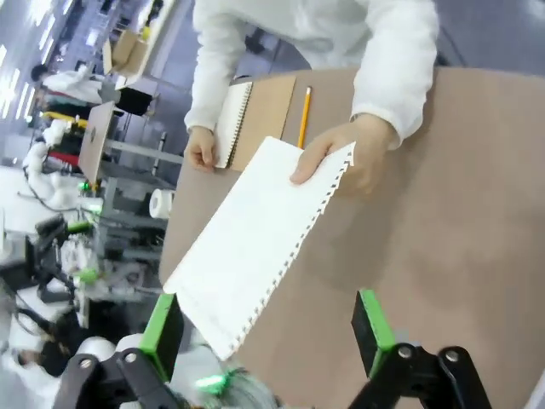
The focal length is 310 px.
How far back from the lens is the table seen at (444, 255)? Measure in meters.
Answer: The table seen at (444, 255) sits about 0.338 m away.
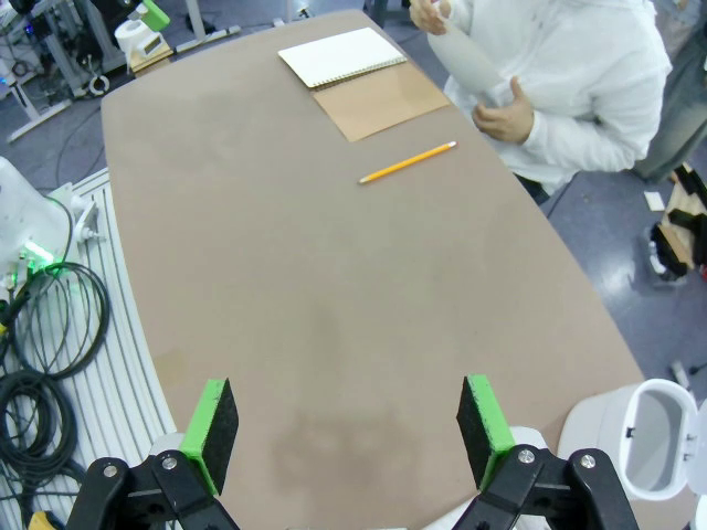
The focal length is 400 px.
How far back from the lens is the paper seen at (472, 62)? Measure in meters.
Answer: The paper seen at (472, 62) sits about 0.632 m away.
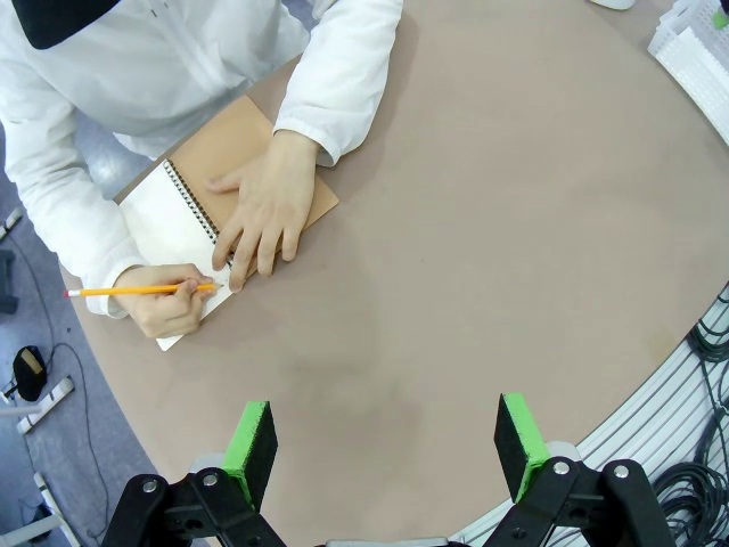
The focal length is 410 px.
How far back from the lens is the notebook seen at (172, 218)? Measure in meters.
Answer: The notebook seen at (172, 218) sits about 0.477 m away.
